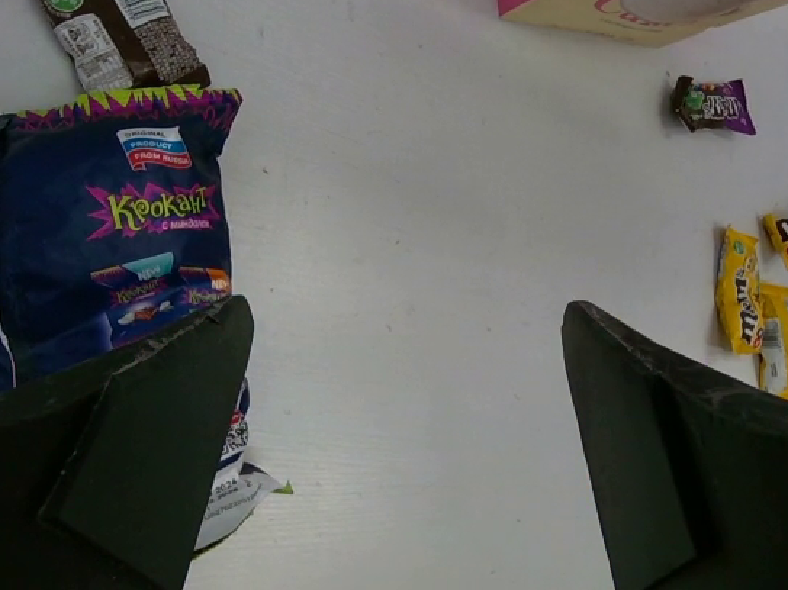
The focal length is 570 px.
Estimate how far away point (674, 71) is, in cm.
56.4
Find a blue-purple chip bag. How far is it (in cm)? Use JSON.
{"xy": [97, 190], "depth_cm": 22.4}
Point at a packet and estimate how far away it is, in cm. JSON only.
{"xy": [736, 279], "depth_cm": 56.6}
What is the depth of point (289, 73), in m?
0.338
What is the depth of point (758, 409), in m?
0.076
